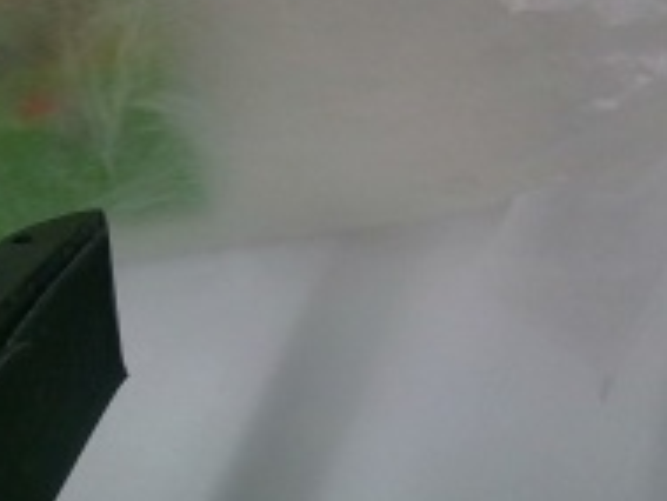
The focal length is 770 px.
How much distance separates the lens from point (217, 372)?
173mm

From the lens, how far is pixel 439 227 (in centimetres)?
19.5

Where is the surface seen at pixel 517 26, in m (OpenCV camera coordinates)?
(0.055, -0.067, 0.224)

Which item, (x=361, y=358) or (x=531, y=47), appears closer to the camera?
(x=361, y=358)

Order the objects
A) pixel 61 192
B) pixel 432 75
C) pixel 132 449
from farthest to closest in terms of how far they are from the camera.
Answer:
1. pixel 432 75
2. pixel 61 192
3. pixel 132 449

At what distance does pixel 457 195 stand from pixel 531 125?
0.034 meters

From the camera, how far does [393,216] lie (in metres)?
0.194

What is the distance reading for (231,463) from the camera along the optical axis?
0.165 meters

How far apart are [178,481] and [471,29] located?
0.145 meters

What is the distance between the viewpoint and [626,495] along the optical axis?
0.565ft

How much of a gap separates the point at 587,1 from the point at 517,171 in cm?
6.7

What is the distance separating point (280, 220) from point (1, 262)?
11.0 centimetres

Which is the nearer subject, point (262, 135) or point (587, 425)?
point (587, 425)

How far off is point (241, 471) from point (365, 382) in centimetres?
3.3

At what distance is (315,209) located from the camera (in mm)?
193

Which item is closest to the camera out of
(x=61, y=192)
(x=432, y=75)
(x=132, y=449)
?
(x=132, y=449)

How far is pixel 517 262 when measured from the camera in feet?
0.634

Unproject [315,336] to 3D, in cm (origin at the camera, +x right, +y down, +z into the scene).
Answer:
(-0.4, 2.0, 17.9)

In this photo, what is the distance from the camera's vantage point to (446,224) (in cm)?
19.5

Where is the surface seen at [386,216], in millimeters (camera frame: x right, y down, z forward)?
(13, -9, 194)

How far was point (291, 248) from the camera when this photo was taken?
0.617ft

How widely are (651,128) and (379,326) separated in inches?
4.05

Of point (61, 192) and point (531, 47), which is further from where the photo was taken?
point (531, 47)
